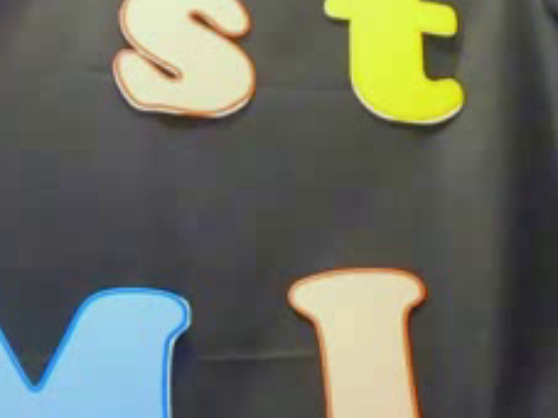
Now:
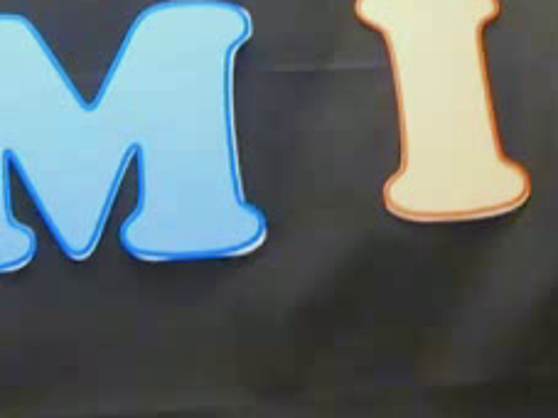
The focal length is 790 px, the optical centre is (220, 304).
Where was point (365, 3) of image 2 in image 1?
[298, 292]
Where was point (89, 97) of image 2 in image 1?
[35, 378]
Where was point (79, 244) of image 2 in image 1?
out of view
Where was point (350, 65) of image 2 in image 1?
[282, 353]
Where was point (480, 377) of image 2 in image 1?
out of view
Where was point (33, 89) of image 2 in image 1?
out of view
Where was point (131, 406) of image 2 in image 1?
out of view
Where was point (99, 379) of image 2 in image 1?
out of view
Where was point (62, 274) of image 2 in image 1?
out of view
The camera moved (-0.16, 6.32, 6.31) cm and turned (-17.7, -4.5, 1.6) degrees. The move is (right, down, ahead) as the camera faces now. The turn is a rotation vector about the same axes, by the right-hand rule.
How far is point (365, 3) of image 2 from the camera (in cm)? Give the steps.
Match in image 1: (298, 292)
Lens distortion: too large to triangulate
Depth by eye ≈ 74.2 cm
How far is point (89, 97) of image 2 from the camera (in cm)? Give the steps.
Match in image 1: (35, 378)
Lens distortion: too large to triangulate
Depth by eye ≈ 72.9 cm
